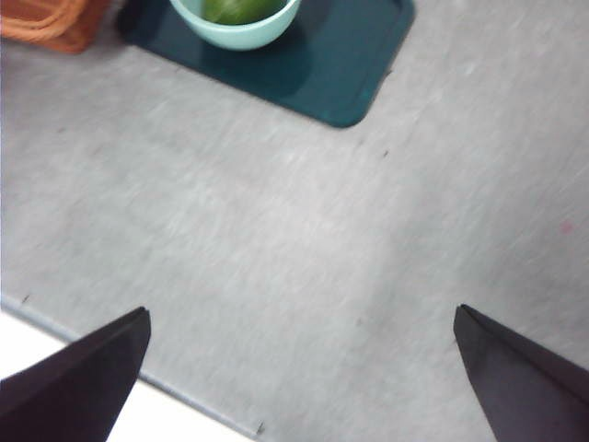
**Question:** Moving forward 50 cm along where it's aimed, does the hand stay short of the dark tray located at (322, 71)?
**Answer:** no

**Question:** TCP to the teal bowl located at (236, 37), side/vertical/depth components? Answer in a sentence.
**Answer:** The teal bowl is 5.6 cm left, 8.8 cm up and 27.8 cm forward.

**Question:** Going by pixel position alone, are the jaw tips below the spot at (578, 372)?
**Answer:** No.

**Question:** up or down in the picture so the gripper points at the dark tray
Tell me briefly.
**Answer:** Move up in the image.

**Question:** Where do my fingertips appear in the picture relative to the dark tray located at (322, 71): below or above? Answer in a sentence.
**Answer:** The fingertips appear below the dark tray located at (322, 71) in the picture.

